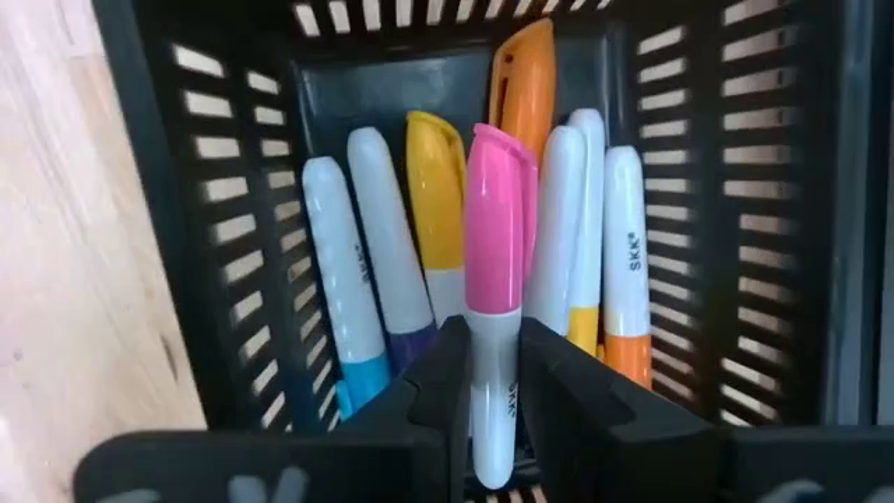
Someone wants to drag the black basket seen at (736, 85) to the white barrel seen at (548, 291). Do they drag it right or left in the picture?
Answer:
Left
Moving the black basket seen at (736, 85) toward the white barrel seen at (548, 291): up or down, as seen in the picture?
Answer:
Down
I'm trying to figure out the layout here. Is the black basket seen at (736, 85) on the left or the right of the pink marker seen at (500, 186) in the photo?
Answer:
Right
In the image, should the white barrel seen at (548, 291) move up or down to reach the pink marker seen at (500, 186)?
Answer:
Up
